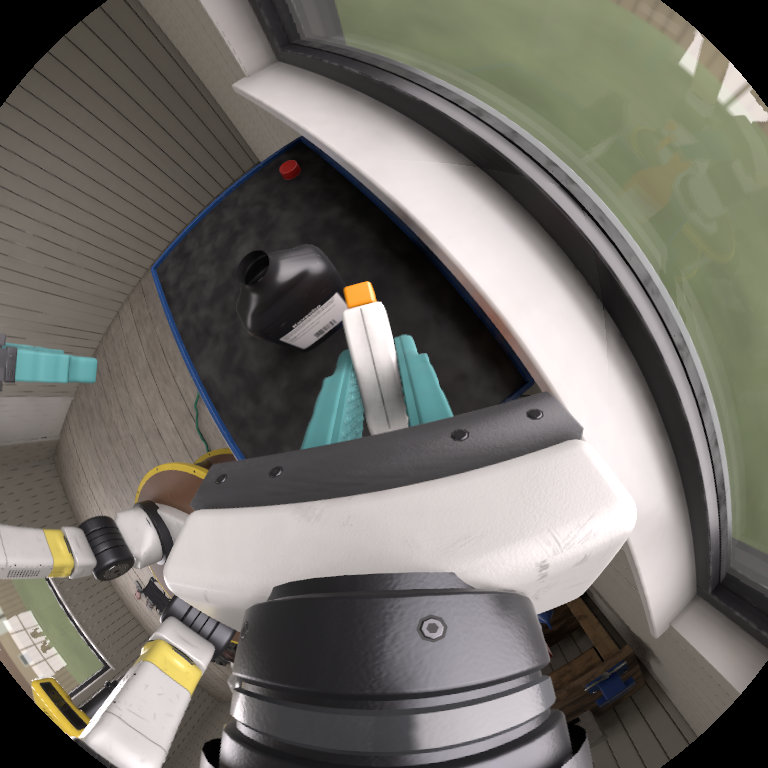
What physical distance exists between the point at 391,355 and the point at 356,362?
0.02m

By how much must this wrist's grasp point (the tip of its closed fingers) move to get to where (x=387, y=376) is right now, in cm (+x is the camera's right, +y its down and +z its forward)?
(0.5, 1.2, -3.5)

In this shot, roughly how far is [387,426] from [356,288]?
0.257 feet

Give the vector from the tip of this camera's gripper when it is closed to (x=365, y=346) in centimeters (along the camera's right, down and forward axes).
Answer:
(-0.7, -0.4, -3.4)

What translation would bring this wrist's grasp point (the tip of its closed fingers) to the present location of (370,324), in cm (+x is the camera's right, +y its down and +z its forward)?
(-0.4, -1.6, -3.5)

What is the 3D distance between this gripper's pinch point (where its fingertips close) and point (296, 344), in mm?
215

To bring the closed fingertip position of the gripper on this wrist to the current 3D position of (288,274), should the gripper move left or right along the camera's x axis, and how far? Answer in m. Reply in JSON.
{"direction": "left", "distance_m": 0.085}

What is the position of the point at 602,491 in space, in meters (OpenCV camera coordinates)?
(0.041, 0.020, 0.040)

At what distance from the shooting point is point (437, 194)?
0.28 m

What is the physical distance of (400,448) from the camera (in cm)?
7.0

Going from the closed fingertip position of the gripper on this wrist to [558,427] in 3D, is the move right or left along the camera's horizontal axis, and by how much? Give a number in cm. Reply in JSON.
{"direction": "right", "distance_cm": 4.5}

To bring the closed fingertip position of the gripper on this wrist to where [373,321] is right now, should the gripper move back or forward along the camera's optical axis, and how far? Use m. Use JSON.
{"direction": "back", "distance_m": 0.035}

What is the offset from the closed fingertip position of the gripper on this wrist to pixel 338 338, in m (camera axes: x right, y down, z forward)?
(-0.066, -0.053, 0.239)

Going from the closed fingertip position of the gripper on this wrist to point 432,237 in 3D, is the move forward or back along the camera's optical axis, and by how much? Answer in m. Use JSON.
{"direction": "forward", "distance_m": 0.099}

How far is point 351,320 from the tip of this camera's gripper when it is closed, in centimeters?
4.1

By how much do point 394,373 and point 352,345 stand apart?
0.03 metres

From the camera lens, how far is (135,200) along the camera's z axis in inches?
41.63

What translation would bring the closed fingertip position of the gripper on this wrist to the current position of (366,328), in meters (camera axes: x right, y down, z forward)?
(-0.006, -0.013, -0.036)

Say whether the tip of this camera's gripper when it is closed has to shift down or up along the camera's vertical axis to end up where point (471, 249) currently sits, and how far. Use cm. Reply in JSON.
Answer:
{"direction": "up", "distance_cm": 13.1}

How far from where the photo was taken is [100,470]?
1639 mm
